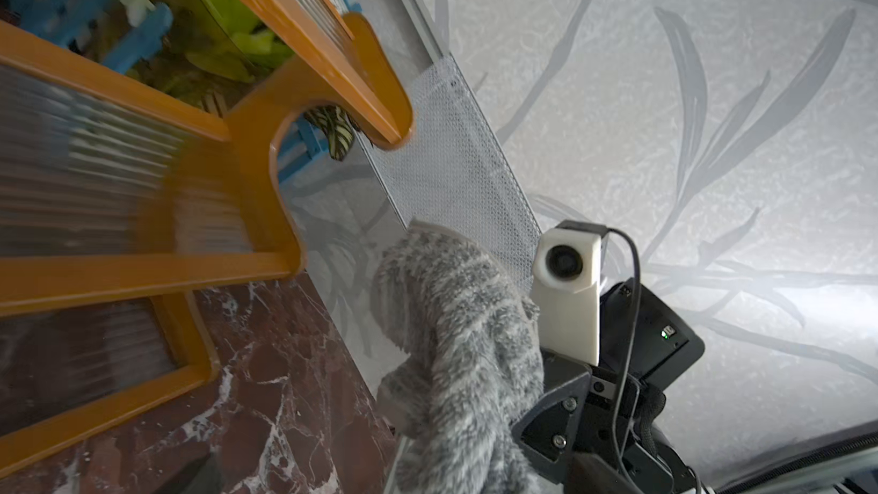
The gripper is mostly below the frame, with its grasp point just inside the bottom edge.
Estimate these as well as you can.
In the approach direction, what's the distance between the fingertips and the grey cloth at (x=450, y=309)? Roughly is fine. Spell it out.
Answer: Eighty-two millimetres.
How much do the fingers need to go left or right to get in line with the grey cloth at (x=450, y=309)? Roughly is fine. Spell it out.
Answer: Right: twenty-seven millimetres.
